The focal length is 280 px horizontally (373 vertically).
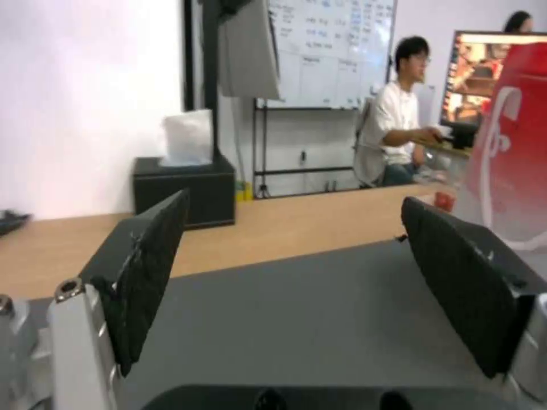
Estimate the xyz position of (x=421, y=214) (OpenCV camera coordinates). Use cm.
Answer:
(5.9, 0.3, 10.9)

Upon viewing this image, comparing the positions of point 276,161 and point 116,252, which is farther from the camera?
point 276,161

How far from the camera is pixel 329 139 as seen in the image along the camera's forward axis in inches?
130.61

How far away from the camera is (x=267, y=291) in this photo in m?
0.43

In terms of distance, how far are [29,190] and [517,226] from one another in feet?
2.78

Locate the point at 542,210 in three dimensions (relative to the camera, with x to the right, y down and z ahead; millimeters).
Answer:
(321, 6, 325)

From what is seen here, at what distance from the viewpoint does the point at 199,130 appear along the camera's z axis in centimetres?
55.9

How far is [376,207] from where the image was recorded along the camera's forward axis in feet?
2.50

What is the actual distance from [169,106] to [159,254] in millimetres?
590

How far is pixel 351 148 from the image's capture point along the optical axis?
345.7 centimetres

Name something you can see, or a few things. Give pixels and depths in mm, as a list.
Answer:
- mat [314, 319]: 383 mm
- bag [513, 143]: 347 mm

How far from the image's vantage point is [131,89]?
1.940 ft

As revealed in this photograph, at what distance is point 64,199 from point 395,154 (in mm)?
2086

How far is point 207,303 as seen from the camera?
395 mm

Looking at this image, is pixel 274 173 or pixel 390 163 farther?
pixel 274 173

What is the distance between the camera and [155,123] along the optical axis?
24.54 inches

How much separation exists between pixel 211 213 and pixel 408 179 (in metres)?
1.81

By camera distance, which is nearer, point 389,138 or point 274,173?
point 389,138
